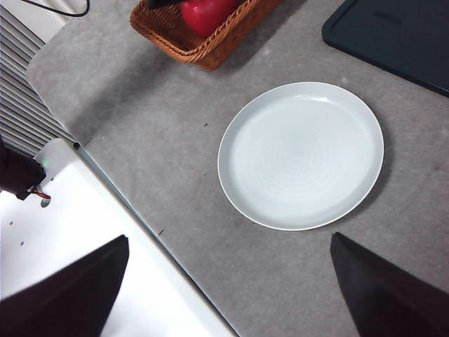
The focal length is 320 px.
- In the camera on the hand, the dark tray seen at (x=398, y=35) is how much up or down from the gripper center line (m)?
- Up: 0.08 m.
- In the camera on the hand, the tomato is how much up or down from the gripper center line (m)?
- Up: 0.11 m.
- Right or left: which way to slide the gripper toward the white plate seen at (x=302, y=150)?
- Right.
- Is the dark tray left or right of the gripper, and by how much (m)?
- Right: 0.20 m.
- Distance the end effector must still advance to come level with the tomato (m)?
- 0.40 m.
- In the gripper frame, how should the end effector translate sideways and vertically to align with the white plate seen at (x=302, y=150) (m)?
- Right: 0.08 m, down: 0.04 m.
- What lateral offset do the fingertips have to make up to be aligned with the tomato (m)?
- Left: 0.04 m.
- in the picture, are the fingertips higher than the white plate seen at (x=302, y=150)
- No.
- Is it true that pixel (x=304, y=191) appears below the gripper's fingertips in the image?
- No.
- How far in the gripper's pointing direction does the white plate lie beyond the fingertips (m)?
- 0.25 m.
